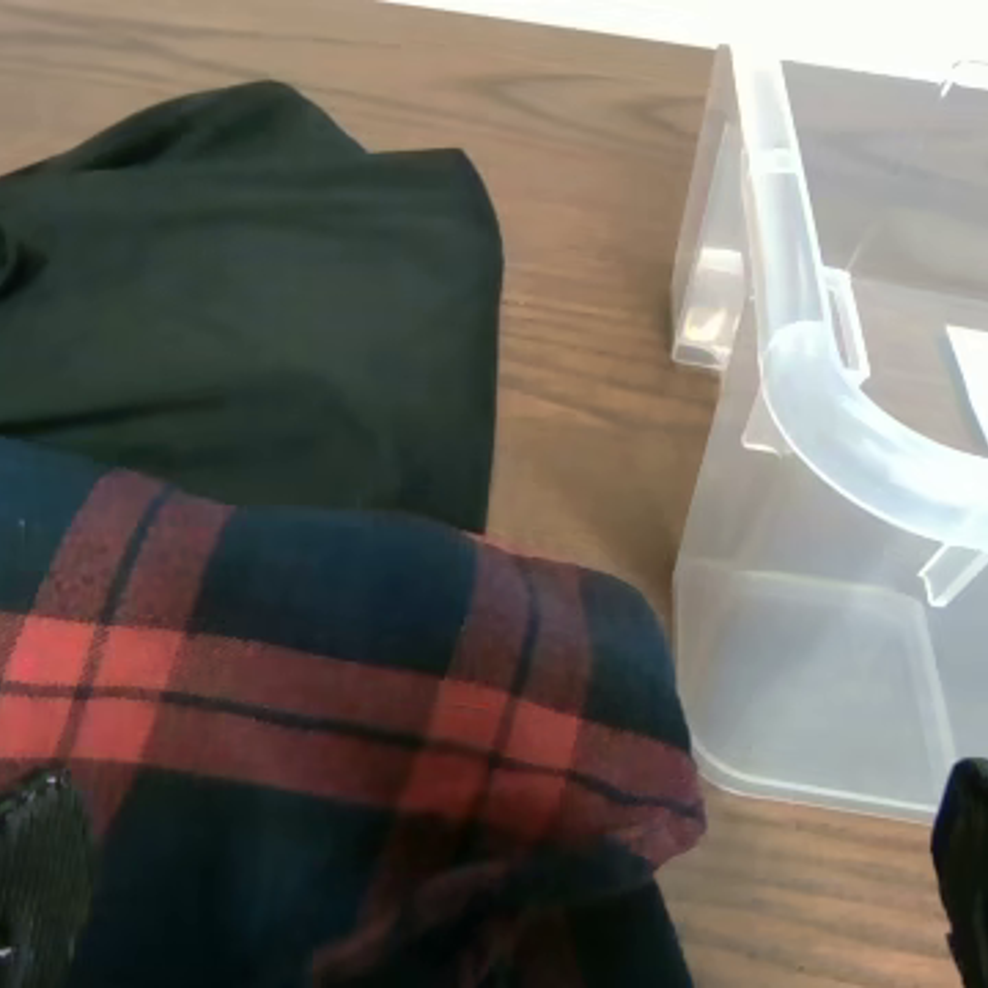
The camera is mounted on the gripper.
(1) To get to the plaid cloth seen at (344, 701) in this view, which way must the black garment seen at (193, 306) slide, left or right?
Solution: Right.
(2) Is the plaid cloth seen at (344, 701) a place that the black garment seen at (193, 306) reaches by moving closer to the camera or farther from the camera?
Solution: Closer.
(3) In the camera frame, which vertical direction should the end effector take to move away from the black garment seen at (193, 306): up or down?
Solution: Down.
